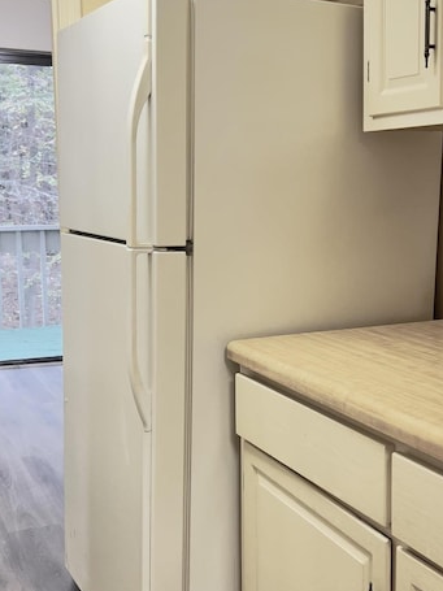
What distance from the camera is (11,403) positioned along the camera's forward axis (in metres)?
4.81

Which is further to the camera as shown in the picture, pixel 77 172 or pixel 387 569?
pixel 77 172

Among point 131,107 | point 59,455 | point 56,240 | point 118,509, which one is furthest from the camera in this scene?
point 56,240

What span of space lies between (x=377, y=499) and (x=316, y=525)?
25 centimetres

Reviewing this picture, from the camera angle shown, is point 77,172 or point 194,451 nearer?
point 194,451

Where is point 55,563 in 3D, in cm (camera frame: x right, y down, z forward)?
(-55, 89, 278)

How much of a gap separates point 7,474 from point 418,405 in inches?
106

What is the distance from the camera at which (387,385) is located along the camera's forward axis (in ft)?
4.75

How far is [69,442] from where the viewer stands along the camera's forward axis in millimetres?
2468

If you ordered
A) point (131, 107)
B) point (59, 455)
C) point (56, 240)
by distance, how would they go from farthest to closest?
point (56, 240)
point (59, 455)
point (131, 107)

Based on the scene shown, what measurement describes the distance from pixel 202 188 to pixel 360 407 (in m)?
0.67

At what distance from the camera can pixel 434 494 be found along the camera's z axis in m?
1.22

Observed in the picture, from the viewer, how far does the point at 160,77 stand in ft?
5.70

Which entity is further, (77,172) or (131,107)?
(77,172)

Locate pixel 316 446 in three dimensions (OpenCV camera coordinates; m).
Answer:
(0.18, 0.28, 1.54)

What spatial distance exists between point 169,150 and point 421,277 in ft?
2.54

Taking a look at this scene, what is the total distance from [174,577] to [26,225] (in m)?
4.49

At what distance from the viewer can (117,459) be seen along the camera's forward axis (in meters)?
2.06

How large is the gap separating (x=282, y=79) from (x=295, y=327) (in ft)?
1.88

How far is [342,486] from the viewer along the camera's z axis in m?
1.46

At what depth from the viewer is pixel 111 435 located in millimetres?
2103

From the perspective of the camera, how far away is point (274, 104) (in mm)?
1875

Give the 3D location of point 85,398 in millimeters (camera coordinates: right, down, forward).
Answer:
(-372, 282, 2299)
